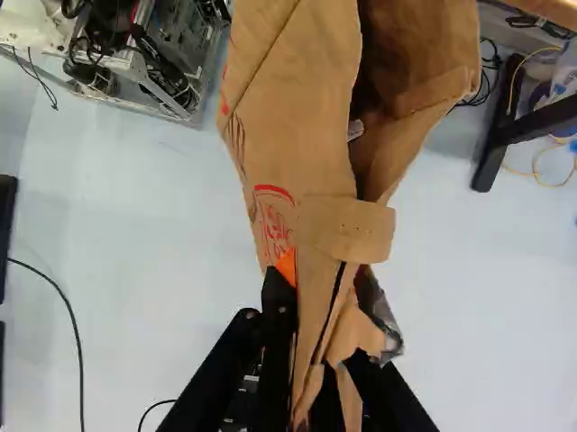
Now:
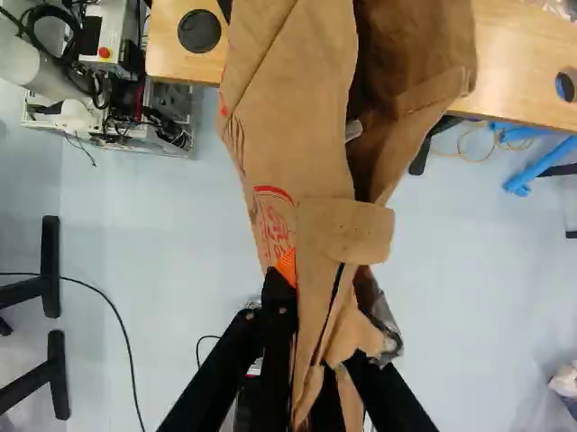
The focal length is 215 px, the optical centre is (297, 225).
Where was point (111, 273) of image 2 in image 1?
[70, 259]
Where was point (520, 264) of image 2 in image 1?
out of view
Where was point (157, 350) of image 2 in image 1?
[115, 366]
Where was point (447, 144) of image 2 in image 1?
[521, 160]
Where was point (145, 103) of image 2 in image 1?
[138, 20]
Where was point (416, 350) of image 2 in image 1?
[443, 411]
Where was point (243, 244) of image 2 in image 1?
[246, 247]
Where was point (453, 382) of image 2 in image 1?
out of view
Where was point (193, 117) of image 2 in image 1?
[205, 71]
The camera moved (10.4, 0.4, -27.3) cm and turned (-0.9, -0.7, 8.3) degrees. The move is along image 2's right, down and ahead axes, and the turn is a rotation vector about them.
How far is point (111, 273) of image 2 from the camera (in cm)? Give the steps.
Match in image 1: (70, 259)
Lens distortion: too large to triangulate
Depth ≈ 121.0 cm
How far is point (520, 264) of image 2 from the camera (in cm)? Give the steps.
Match in image 1: out of view, so can't triangulate
Depth ≈ 119.5 cm
